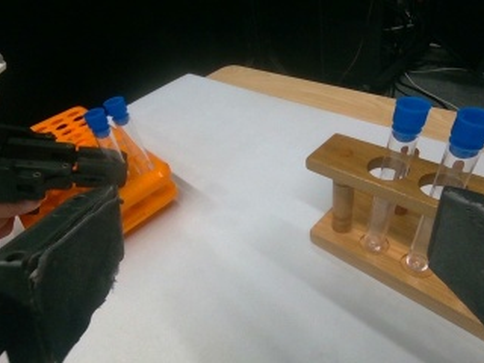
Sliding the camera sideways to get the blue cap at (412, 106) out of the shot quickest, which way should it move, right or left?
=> Left
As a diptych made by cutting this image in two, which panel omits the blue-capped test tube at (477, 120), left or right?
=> Left
